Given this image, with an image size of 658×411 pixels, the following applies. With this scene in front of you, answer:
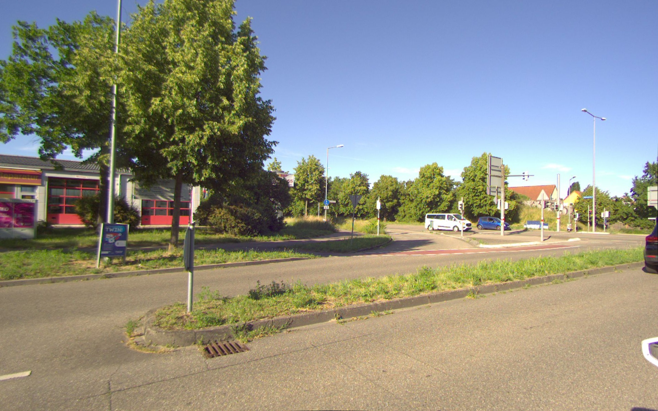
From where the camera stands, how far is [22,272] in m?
7.85

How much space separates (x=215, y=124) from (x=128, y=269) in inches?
173

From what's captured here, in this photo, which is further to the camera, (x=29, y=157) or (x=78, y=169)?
(x=29, y=157)

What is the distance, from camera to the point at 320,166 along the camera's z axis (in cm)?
4040

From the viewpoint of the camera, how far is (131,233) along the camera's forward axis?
54.4 ft

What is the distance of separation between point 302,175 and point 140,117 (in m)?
30.3

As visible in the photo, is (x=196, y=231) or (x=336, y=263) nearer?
(x=336, y=263)

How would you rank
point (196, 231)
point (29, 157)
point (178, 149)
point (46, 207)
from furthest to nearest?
point (29, 157) > point (46, 207) > point (196, 231) > point (178, 149)

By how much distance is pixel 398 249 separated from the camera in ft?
54.7

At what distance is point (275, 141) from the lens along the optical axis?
38.3ft

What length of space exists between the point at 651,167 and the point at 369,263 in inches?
3028

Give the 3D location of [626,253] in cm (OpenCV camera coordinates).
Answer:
(1053, 156, 1203)

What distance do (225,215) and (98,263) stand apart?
10.3m

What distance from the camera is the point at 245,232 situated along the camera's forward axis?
19.9m

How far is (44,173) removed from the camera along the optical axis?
24.5m

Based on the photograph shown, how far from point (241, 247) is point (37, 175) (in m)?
20.9

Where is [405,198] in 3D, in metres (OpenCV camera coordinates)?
(16.92, -1.98, 76.70)

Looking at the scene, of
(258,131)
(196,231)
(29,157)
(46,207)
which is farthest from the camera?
(29,157)

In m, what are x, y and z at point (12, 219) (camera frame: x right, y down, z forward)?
(-13.30, 0.45, 14.07)

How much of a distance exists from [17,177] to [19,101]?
13940 millimetres

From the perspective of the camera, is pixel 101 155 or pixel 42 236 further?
pixel 42 236

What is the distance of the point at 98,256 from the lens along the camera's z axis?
10.4 metres

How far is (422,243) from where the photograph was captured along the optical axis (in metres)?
19.9
